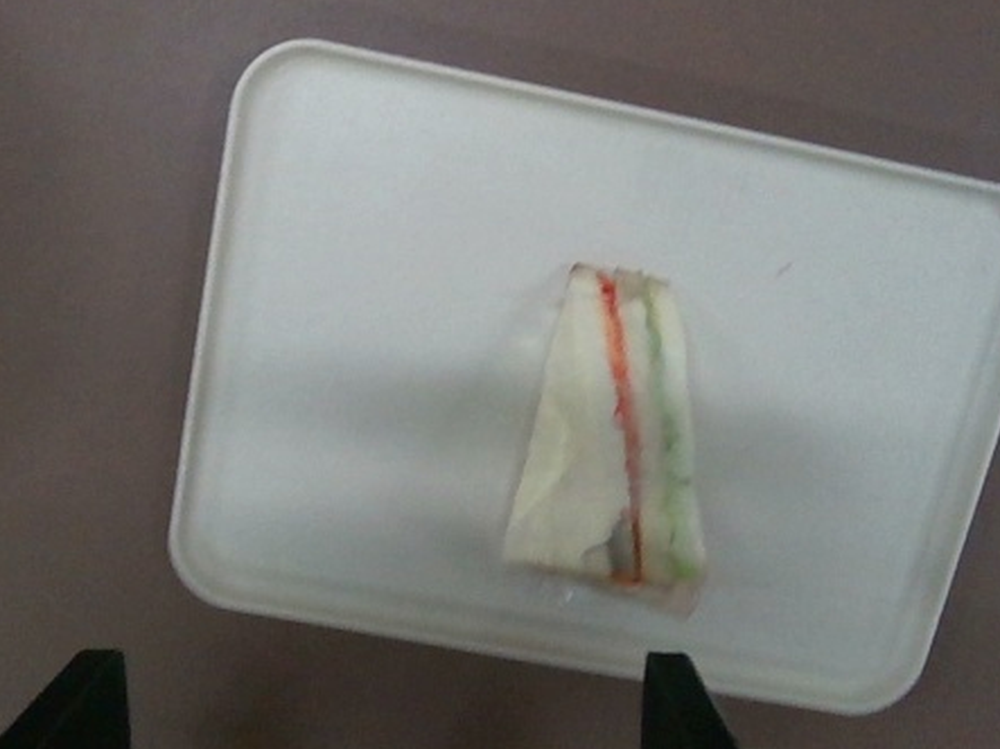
<question>Width of the tray @ (409, 206) greater than 20 cm?</question>
<answer>yes</answer>
<question>Work out how long the tray @ (409, 206) is. (Unit: centimetres)</question>
<answer>About 37.5 cm, I think.</answer>
